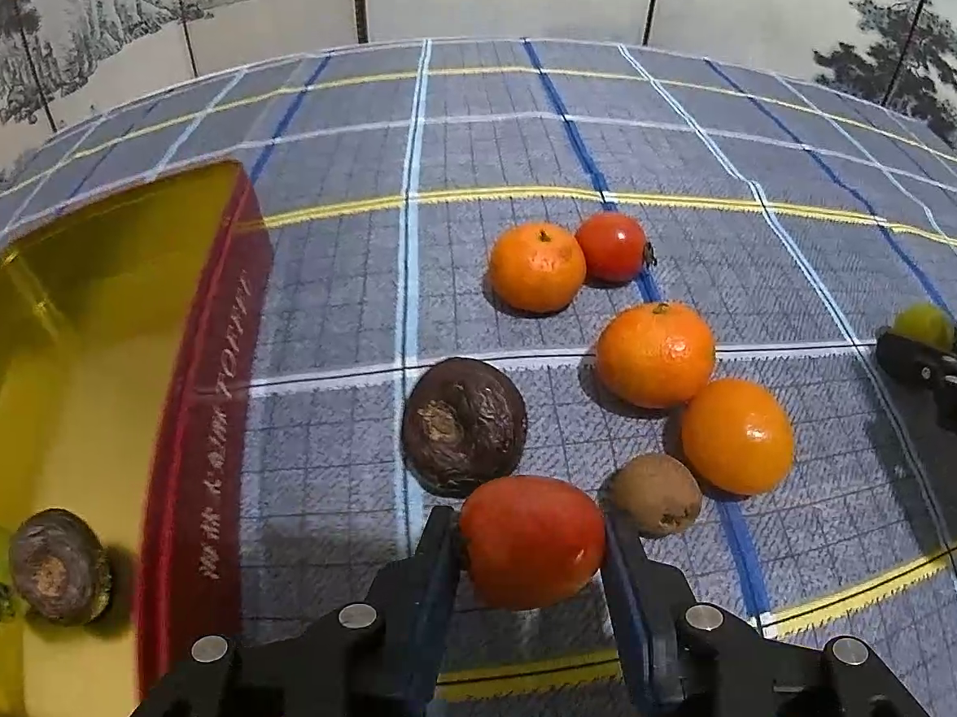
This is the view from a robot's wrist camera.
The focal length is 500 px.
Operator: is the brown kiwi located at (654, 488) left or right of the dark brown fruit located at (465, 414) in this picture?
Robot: Right.
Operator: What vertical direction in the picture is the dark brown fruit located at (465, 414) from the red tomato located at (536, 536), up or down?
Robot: Up.
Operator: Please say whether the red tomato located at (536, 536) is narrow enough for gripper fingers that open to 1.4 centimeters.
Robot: No.
